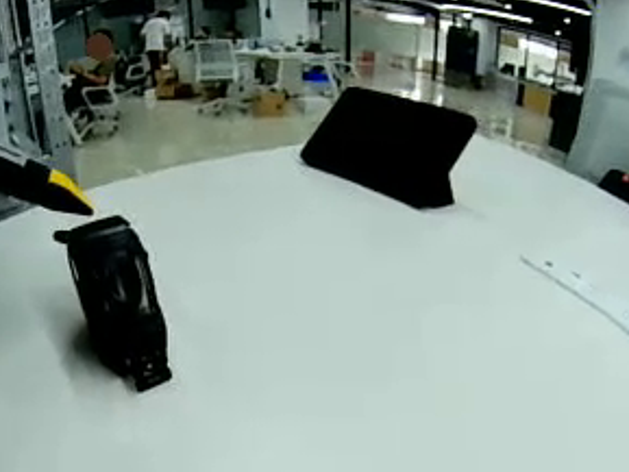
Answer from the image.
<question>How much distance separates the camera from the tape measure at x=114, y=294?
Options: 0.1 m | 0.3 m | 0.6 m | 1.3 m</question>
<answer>0.3 m</answer>
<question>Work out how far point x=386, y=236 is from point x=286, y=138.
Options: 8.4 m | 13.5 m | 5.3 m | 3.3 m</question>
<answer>3.3 m</answer>
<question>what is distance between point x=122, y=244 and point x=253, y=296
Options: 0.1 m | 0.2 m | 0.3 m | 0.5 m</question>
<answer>0.1 m</answer>
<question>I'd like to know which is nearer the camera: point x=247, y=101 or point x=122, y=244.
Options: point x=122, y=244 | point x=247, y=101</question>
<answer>point x=122, y=244</answer>
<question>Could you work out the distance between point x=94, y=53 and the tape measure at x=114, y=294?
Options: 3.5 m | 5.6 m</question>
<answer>5.6 m</answer>
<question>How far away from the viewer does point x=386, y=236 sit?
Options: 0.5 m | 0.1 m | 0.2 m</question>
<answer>0.5 m</answer>
